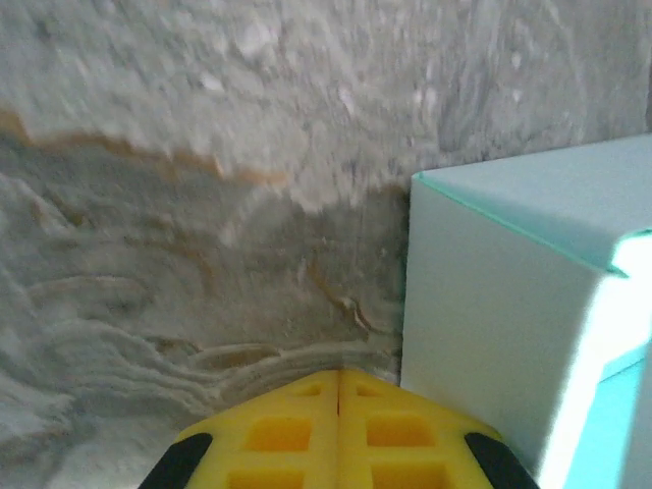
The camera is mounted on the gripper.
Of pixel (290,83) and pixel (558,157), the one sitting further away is pixel (558,157).
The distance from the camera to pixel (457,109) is 3.0 in.
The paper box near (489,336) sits 2.6 in from the camera.
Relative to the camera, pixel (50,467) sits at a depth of 2.7 in.
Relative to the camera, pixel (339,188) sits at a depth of 2.8 in.
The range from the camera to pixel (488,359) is 2.6 in.
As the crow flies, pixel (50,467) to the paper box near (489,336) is 3.1 in.
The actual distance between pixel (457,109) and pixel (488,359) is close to 1.8 in.
